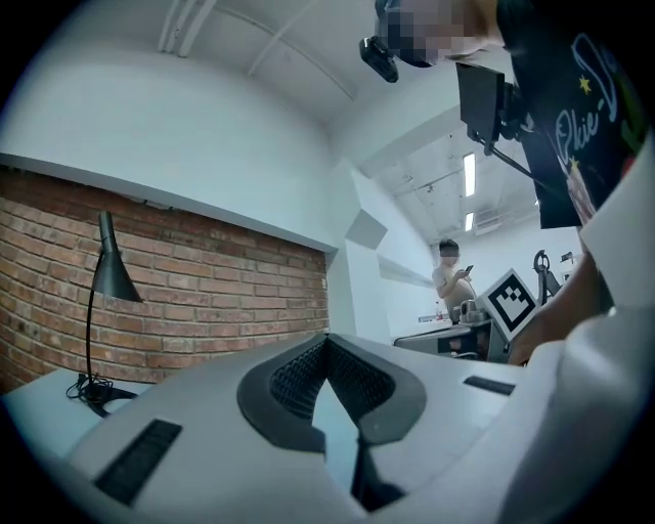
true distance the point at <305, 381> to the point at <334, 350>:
2.6 cm
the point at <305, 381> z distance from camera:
7.7 cm
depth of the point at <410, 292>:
235.6 cm
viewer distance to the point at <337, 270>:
95.9 cm
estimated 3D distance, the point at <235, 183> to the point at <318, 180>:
64.7 cm
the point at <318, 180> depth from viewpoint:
107.6 cm
